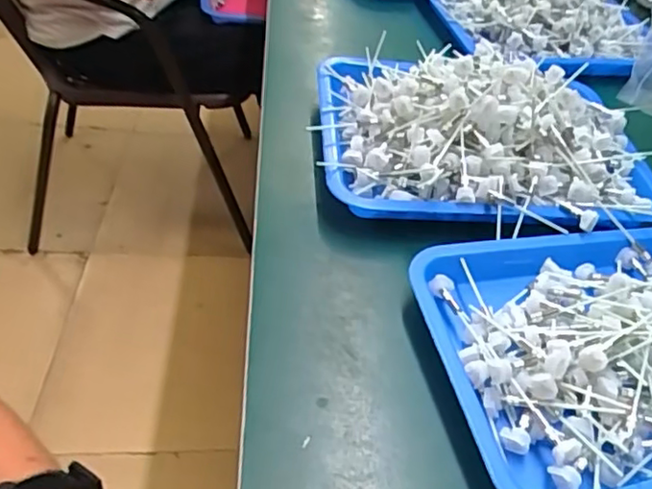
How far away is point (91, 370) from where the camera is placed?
1.37 metres

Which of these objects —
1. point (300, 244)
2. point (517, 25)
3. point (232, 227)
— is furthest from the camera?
point (232, 227)

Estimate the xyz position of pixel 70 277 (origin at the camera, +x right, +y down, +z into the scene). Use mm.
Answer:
(-584, 76, 1532)

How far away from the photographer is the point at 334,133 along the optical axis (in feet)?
1.95

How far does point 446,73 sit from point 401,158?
0.391 feet

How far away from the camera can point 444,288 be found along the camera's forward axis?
1.554 feet

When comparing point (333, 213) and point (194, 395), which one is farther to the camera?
point (194, 395)

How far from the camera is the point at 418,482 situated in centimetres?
37.5

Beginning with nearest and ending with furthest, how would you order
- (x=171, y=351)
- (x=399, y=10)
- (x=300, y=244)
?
(x=300, y=244) < (x=399, y=10) < (x=171, y=351)

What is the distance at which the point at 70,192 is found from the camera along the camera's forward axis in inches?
69.09

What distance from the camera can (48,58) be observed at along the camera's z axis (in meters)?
1.31

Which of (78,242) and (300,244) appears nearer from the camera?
(300,244)

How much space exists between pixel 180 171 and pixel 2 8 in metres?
0.57

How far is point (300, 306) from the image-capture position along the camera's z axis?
0.47m

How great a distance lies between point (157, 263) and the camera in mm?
1553

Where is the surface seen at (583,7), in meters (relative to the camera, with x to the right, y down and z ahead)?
(0.363, -0.335, 0.835)

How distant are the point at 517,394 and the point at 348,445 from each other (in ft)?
0.38

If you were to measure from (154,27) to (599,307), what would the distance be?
100.7 cm

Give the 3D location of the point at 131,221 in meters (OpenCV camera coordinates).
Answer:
(-0.487, -0.059, 1.657)

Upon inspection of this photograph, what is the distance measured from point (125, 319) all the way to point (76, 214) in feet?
1.29

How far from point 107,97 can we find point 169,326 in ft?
1.64

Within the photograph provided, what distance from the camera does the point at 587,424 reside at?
384mm
